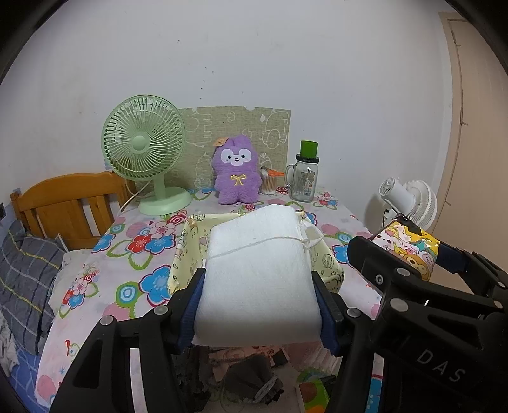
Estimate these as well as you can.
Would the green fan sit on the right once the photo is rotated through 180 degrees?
Yes.
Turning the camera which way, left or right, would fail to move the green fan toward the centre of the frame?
Right.
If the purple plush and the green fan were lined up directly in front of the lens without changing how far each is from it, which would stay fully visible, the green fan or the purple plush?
The green fan.
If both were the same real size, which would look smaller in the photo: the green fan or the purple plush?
The purple plush.
